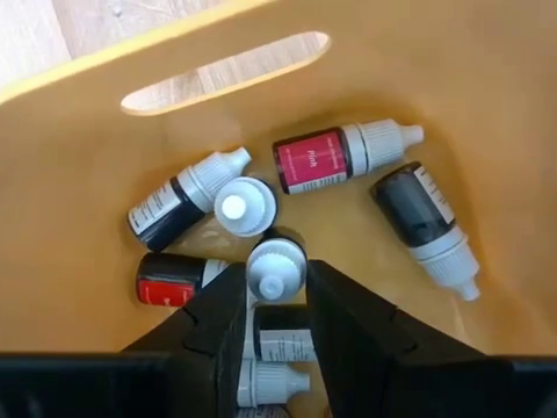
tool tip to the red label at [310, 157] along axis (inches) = 0.9
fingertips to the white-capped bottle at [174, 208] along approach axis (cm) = 2.6
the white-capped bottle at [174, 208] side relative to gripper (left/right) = left
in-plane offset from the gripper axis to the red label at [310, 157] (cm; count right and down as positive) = +1.1, -3.1
